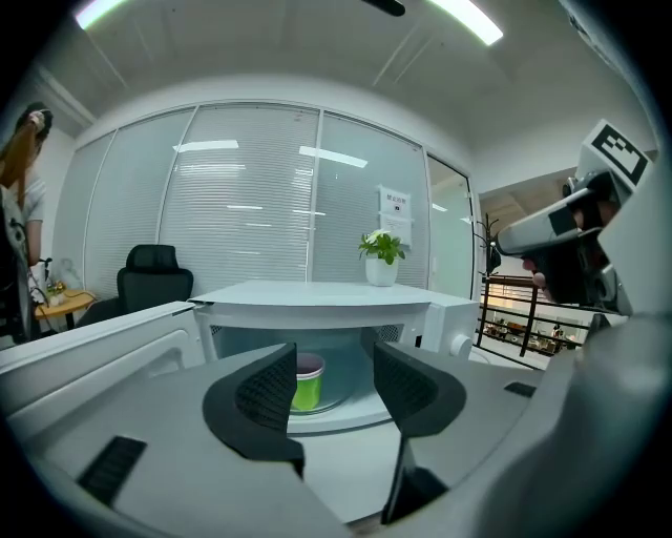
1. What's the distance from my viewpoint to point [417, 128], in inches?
Estimated at 56.8in.
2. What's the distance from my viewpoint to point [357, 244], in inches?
Estimated at 47.8in.
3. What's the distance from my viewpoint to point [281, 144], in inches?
Estimated at 40.2in.
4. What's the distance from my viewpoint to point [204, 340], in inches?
Estimated at 6.5in.
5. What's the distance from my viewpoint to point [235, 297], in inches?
Estimated at 8.3in.
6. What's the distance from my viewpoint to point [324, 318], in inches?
Estimated at 8.1in.
